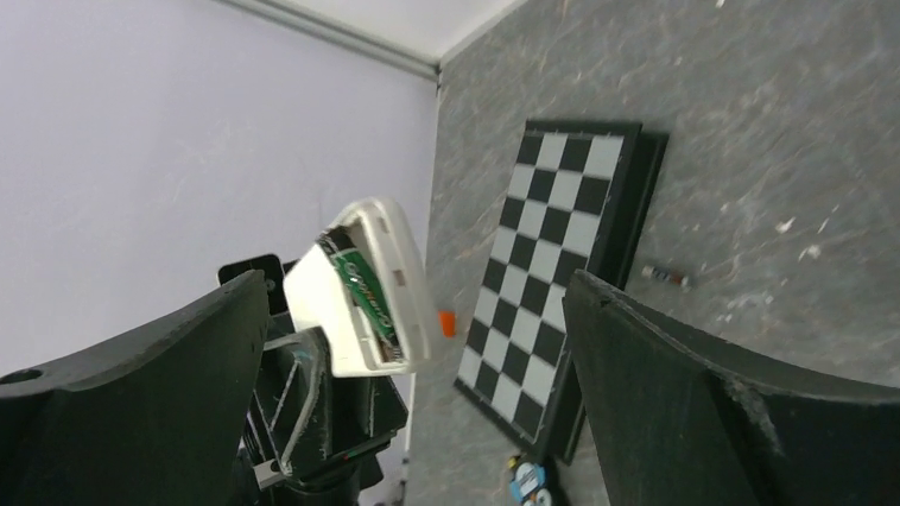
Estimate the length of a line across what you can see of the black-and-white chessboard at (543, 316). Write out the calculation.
Actual size ≈ 30.7 cm
Opposite edges: (509, 435), (598, 124)
Size in pixels = sqrt((598 - 509)^2 + (435 - 124)^2) = 323 px
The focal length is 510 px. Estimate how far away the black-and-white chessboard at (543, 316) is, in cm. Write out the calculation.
Depth = focal length * actual size / size in pixels = 510 * 30.7 / 323 = 48.5 cm
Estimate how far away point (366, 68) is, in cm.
86.7
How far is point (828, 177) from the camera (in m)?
0.334
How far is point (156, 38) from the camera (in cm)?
70.7
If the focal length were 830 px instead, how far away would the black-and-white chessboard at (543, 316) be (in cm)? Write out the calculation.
Depth = focal length * actual size / size in pixels = 830 * 30.7 / 323 = 78.9 cm
